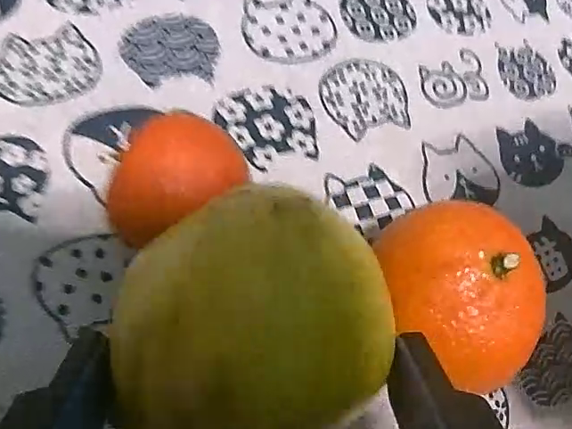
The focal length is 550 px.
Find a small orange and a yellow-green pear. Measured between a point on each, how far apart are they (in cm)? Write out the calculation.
Small orange: at (175, 177), depth ~ 15.2 cm
Yellow-green pear: at (251, 342), depth ~ 9.2 cm
Gap in the image plane ~ 3.7 cm
Depth gap = 15.2 - 9.2 = 6.0 cm
Distance = sqrt(gap in the image plane**2 + depth gap**2) = sqrt(3.7**2 + 6.0**2) = 7.0 cm
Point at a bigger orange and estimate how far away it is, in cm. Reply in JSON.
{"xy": [465, 292], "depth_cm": 14.2}
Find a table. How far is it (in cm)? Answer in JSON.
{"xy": [73, 25], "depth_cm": 20.5}
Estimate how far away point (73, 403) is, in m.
0.084
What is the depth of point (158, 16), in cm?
21.6
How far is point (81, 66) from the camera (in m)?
0.199
